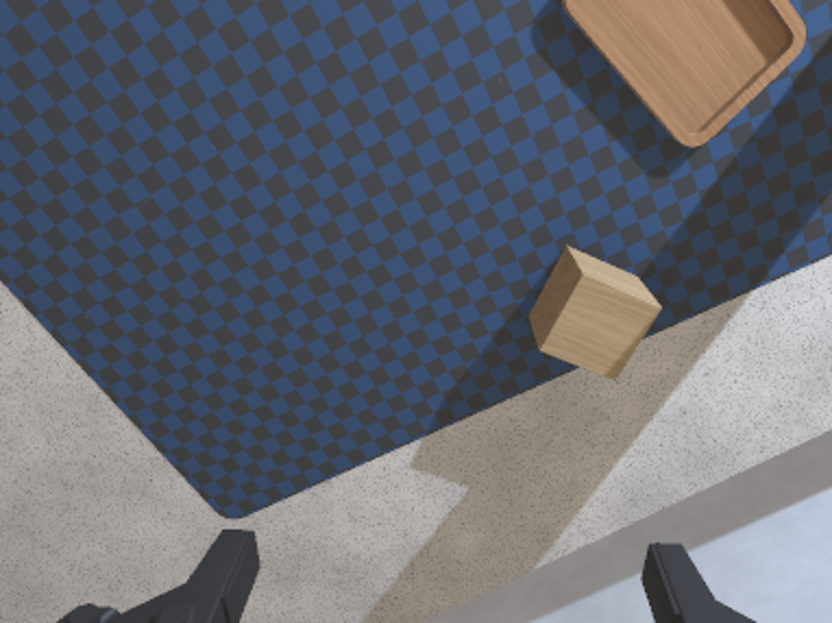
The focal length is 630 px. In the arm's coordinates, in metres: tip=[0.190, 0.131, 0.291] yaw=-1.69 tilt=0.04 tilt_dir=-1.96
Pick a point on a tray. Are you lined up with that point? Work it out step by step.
Tray: pixel (684, 7)
Spot straight below the gripper: (442, 214)
Offset right in the image ≈ 0.119 m
Offset up in the image ≈ 0.106 m
Image right, in the arm's axes = (cos(yaw), sin(yaw)) = (cos(-1.69), sin(-1.69)) = (-0.119, -0.993)
Image up, in the arm's axes = (-sin(yaw), cos(yaw)) = (0.993, -0.119)
Move = offset right × image right + offset up × image up = 0.119 × (-0.119, -0.993) + 0.106 × (0.993, -0.119) = (0.091, -0.131) m
New position = tip + move = (0.190, 0.131) + (0.091, -0.131) = (0.281, 0.000) m
Length of the move = √(0.091² + (-0.131)²) = 0.160 m
Lined up (within 0.02 m)? 0.160 ≥ 0.02, so no
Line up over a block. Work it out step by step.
Block: pixel (593, 314)
Spot straight below the gripper: (442, 214)
Offset right in the image ≈ 0.083 m
Offset up in the image ≈ -0.040 m
Image right, in the arm's axes = (cos(yaw), sin(yaw)) = (cos(-1.69), sin(-1.69)) = (-0.119, -0.993)
Image up, in the arm's axes = (-sin(yaw), cos(yaw)) = (0.993, -0.119)
Move = offset right × image right + offset up × image up = 0.083 × (-0.119, -0.993) + (-0.040) × (0.993, -0.119) = (-0.050, -0.078) m
New position = tip + move = (0.190, 0.131) + (-0.050, -0.078) = (0.140, 0.053) m
Length of the move = √((-0.050)² + (-0.078)²) = 0.093 m
Lined up already (within 0.02 m)? 0.093 ≥ 0.02, so no
